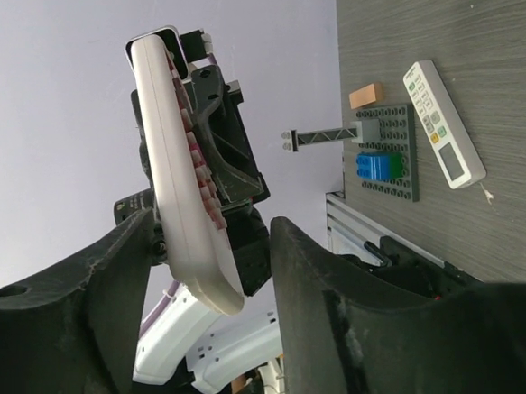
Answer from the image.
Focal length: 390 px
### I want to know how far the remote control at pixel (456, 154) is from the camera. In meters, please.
Depth: 0.402 m.

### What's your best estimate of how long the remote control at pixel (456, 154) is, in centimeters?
Approximately 14.9 cm.

